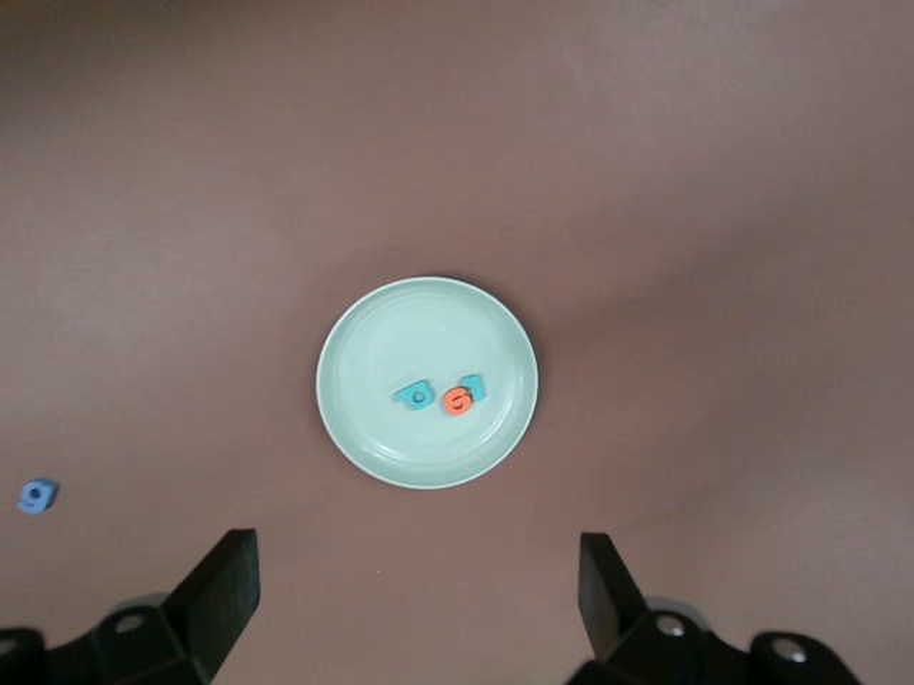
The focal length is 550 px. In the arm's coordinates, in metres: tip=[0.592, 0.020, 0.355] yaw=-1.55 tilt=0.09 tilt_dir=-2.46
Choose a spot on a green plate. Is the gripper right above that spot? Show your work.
Green plate: at (426, 367)
Spot straight below the gripper: (424, 340)
Gap right in the image ≈ 0.000 m
Gap up in the image ≈ -0.026 m
Image right, in the arm's axes = (cos(yaw), sin(yaw)) = (cos(-1.55), sin(-1.55)) = (0.021, -1.000)
Image up, in the arm's axes = (-sin(yaw), cos(yaw)) = (1.000, 0.021)
Move = gap right * image right + gap up * image up = 0.000 * (0.021, -1.000) + (-0.026) * (1.000, 0.021) = (-0.026, -0.001) m
Goal = tip + move = (0.592, 0.020) + (-0.026, -0.001) = (0.566, 0.019) m
Length of the move = sqrt((-0.026)^2 + (-0.001)^2) = 0.026 m
Lined up (within 0.02 m)? 0.026 >= 0.02, so no
